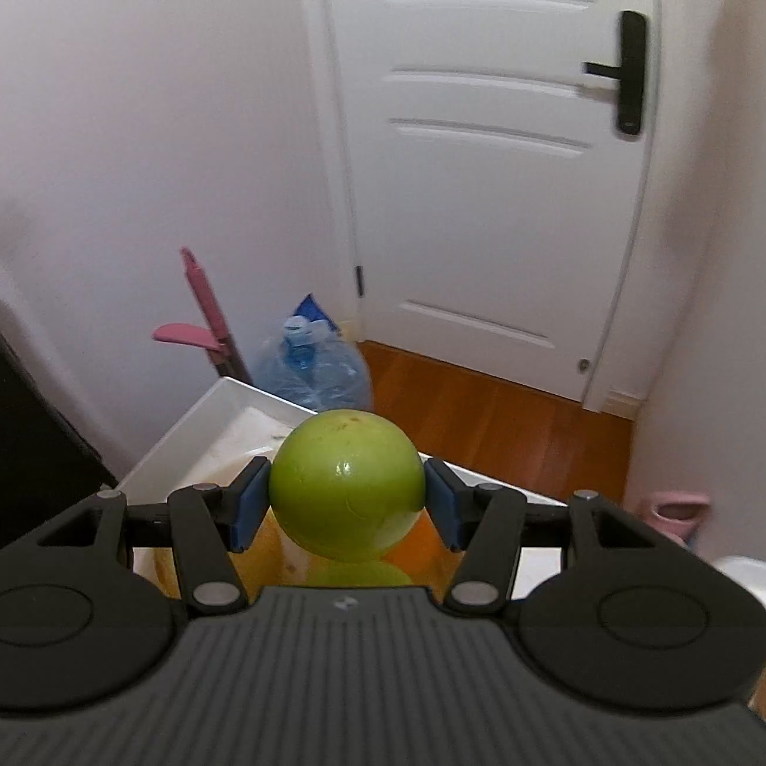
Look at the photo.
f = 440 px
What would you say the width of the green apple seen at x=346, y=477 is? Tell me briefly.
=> The green apple seen at x=346, y=477: about 1.8 in.
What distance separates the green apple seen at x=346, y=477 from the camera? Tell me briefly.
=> Its depth is about 4.5 in.
